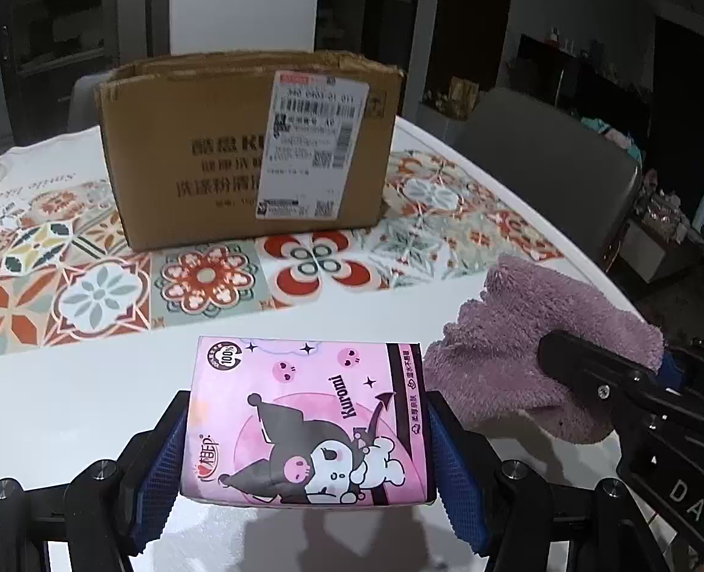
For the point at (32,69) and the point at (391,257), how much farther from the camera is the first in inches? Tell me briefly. Estimated 61.7 in.
